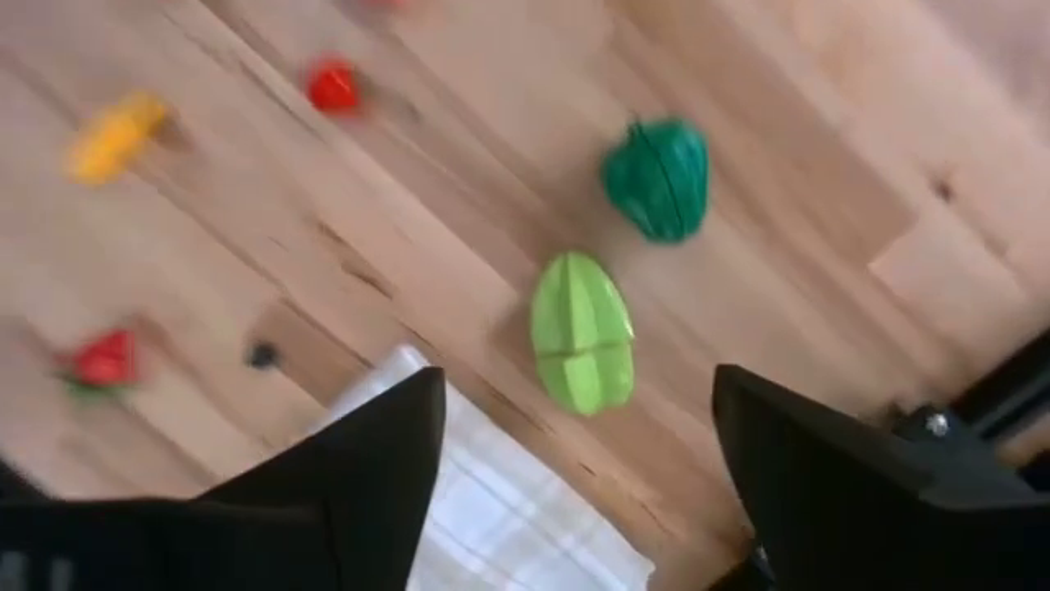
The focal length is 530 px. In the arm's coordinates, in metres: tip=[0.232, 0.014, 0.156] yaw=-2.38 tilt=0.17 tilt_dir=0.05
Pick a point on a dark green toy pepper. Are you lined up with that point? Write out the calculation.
Dark green toy pepper: at (653, 169)
Going straight down, the gripper lands at: (601, 251)
Error right in the image: about 0.020 m
Error up in the image: about 0.042 m
Image right, in the arm's axes = (cos(yaw), sin(yaw)) = (cos(-2.38), sin(-2.38)) = (-0.724, -0.690)
Image up, in the arm's axes = (-sin(yaw), cos(yaw)) = (0.690, -0.724)
Move = error right * image right + error up * image up = 0.020 * (-0.724, -0.690) + 0.042 * (0.690, -0.724) = (0.014, -0.044) m
Goal = tip + move = (0.232, 0.014) + (0.014, -0.044) = (0.246, -0.030) m
Length of the move = sqrt(0.014^2 + (-0.044)^2) = 0.046 m
Lined up (within 0.02 m)? 0.046 >= 0.02, so no
